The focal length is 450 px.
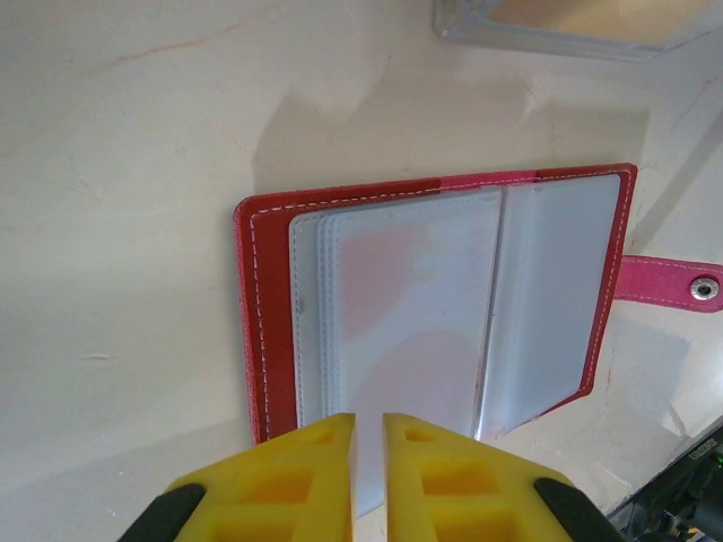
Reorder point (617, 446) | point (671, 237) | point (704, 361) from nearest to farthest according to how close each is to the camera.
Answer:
1. point (671, 237)
2. point (617, 446)
3. point (704, 361)

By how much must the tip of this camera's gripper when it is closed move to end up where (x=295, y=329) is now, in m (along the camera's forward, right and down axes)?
(0.012, -0.017, -0.021)

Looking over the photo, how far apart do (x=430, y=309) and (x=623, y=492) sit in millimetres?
284

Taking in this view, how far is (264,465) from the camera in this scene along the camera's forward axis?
0.070 m

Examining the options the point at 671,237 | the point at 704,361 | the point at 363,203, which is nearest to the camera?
the point at 363,203

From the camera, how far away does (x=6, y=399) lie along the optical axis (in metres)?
0.083

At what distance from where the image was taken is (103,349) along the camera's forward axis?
91 mm

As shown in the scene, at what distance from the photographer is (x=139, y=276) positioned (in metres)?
0.090

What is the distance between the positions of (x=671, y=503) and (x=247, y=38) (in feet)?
1.493

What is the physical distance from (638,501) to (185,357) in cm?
36.7

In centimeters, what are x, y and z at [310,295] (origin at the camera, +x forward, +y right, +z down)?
(10.5, -1.2, 0.6)

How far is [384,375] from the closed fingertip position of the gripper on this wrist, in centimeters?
2.9

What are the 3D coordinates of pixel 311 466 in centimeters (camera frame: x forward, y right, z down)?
(7.0, -0.8, 3.1)

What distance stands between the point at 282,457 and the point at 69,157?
6.4cm

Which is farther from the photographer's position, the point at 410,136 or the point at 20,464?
the point at 410,136

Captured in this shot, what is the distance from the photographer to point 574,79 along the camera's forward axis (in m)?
0.147

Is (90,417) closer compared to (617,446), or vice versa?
(90,417)

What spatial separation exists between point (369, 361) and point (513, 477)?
57 mm

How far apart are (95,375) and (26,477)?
2.4 centimetres

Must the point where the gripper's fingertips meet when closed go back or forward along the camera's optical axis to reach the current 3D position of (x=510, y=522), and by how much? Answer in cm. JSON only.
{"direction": "back", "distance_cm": 3.6}

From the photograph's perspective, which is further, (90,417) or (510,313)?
(510,313)

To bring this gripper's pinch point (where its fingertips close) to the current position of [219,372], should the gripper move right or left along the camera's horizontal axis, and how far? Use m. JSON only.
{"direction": "left", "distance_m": 0.036}

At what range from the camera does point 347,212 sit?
102mm

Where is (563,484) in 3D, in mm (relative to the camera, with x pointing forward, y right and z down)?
(62, 28, 30)

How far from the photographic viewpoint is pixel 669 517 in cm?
36.7

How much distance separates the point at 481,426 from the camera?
0.528ft

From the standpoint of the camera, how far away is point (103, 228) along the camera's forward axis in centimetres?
8.4
